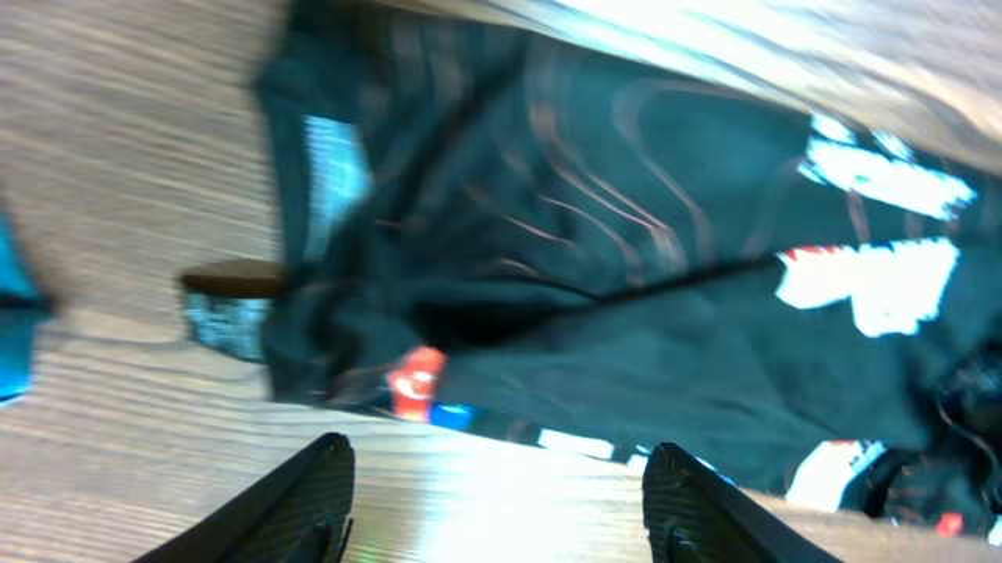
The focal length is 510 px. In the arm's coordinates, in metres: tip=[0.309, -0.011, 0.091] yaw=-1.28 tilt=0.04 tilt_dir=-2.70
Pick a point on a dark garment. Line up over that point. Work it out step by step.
Dark garment: at (572, 225)
Going straight down, the gripper lands at: (499, 265)
Error right in the image ≈ 0.024 m
Error up in the image ≈ 0.013 m
Image right, in the arm's axes = (cos(yaw), sin(yaw)) = (cos(-1.28), sin(-1.28)) = (0.287, -0.958)
Image up, in the arm's axes = (-sin(yaw), cos(yaw)) = (0.958, 0.287)
Move = error right * image right + error up * image up = 0.024 * (0.287, -0.958) + 0.013 * (0.958, 0.287) = (0.019, -0.019) m
Target = tip + move = (0.309, -0.011) + (0.019, -0.019) = (0.328, -0.030) m
Length of the move = sqrt(0.019^2 + (-0.019)^2) = 0.027 m
Lined up already (within 0.02 m)? 0.027 >= 0.02, so no
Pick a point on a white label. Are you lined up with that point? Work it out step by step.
White label: at (555, 440)
Going straight down, the gripper lands at: (499, 265)
Error right in the image ≈ 0.025 m
Error up in the image ≈ -0.091 m
Image right, in the arm's axes = (cos(yaw), sin(yaw)) = (cos(-1.28), sin(-1.28)) = (0.287, -0.958)
Image up, in the arm's axes = (-sin(yaw), cos(yaw)) = (0.958, 0.287)
Move = error right * image right + error up * image up = 0.025 * (0.287, -0.958) + (-0.091) * (0.958, 0.287) = (-0.080, -0.050) m
Target = tip + move = (0.309, -0.011) + (-0.080, -0.050) = (0.229, -0.061) m
Length of the move = sqrt((-0.080)^2 + (-0.050)^2) = 0.094 m
Lined up (within 0.02 m)? 0.094 >= 0.02, so no
